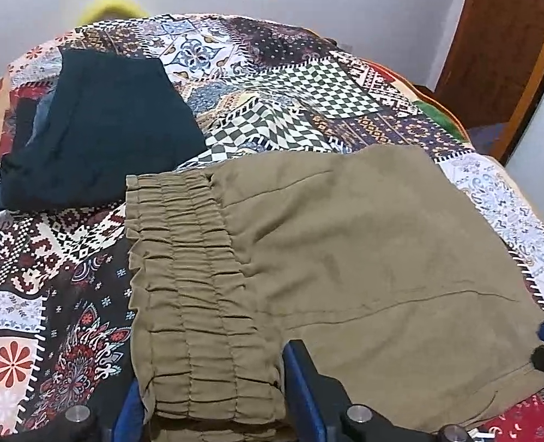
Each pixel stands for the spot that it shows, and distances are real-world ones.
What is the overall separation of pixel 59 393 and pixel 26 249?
0.198 m

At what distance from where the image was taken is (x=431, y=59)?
6.923 ft

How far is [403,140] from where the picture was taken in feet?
1.647

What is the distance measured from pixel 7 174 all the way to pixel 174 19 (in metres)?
0.611

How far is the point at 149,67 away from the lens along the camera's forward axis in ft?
1.652

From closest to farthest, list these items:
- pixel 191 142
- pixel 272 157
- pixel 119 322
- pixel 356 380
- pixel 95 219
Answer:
1. pixel 356 380
2. pixel 119 322
3. pixel 272 157
4. pixel 95 219
5. pixel 191 142

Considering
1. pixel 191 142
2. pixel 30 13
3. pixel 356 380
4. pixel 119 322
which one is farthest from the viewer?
pixel 30 13

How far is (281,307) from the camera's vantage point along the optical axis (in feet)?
0.472

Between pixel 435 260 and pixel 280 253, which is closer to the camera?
pixel 280 253

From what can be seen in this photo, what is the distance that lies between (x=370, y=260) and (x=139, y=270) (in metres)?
0.116

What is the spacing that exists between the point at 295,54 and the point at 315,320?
0.667 metres

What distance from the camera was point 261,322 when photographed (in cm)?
13.3

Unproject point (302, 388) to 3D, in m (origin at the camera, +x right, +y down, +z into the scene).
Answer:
(0.010, 0.048, 0.088)

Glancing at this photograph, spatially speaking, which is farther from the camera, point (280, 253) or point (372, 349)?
point (280, 253)

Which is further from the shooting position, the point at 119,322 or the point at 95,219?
the point at 95,219

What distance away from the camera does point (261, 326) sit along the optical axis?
5.16 inches

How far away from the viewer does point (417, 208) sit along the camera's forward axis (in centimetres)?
21.6

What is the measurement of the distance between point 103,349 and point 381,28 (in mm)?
2218

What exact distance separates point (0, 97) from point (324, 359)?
72.1 cm

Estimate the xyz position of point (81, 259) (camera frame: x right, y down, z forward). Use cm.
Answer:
(-16.6, 3.0, 25.9)

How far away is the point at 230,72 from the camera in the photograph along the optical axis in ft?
2.036

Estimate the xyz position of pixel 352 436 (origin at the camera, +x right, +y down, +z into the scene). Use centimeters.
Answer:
(2.2, 5.2, 6.9)

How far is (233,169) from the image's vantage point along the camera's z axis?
208 millimetres
